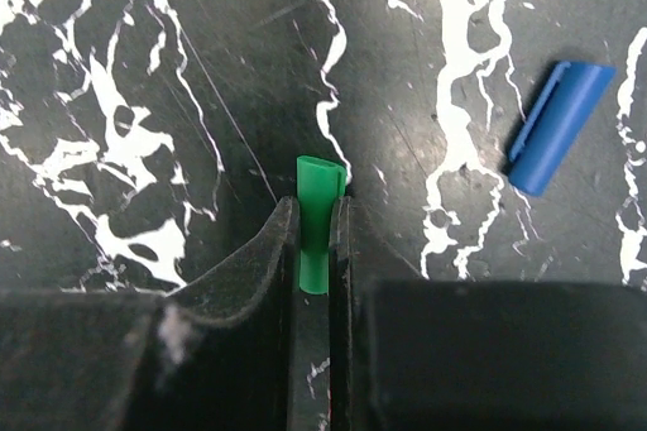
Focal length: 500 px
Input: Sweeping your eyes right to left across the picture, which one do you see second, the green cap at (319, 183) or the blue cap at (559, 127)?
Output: The green cap.
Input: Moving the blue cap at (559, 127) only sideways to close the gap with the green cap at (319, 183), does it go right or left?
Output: Left.
